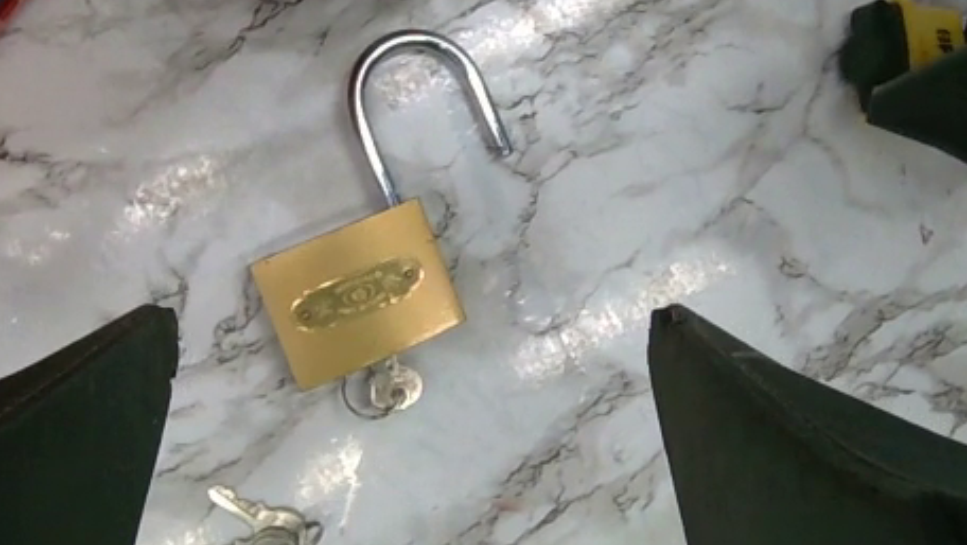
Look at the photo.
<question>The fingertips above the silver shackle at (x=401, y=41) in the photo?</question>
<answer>No</answer>
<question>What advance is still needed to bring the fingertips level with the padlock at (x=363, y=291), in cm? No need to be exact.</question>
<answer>9 cm</answer>
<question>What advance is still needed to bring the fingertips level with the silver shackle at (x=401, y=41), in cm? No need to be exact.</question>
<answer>17 cm</answer>
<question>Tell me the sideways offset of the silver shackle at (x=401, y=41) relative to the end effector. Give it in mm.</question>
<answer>Left 10 mm</answer>
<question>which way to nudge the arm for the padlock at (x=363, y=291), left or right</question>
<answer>Left</answer>
